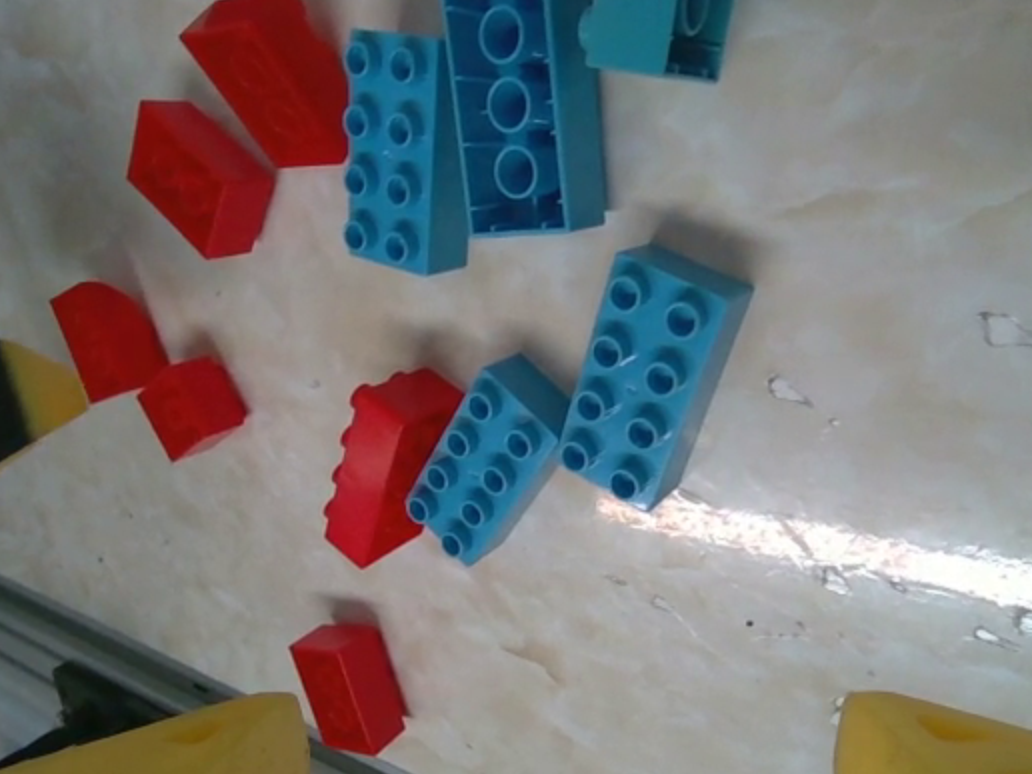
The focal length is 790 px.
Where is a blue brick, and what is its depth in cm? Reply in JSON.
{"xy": [529, 101], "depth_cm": 19.0}
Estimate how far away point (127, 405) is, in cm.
37.5
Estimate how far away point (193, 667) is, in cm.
42.1
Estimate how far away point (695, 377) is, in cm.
19.4
